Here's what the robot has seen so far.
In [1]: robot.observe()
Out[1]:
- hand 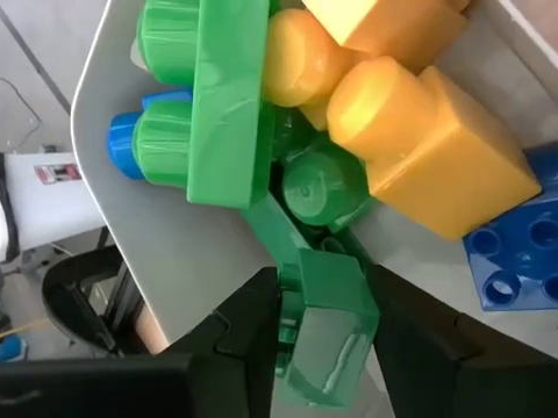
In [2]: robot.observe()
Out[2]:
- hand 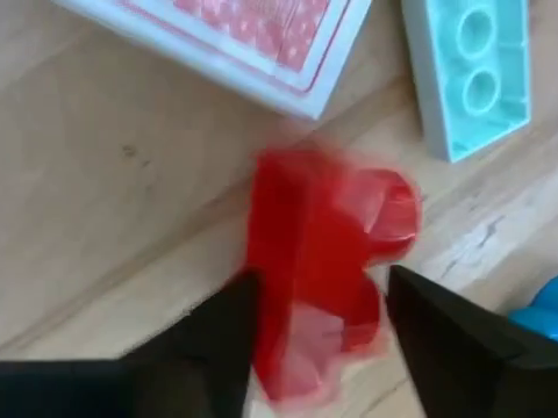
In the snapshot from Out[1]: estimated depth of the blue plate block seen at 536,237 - 9.7 cm
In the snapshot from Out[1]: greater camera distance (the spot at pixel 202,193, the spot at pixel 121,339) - The spot at pixel 121,339
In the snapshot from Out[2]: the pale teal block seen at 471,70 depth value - 10.2 cm
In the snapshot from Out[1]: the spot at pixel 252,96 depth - 9.6 cm
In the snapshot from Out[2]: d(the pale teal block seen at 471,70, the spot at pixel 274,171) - 6.2 cm
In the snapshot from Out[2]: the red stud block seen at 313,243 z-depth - 8.5 cm
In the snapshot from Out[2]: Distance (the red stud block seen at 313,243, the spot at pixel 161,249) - 4.2 cm
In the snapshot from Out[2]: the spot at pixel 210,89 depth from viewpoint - 9.2 cm
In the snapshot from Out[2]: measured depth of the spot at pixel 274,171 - 9.4 cm
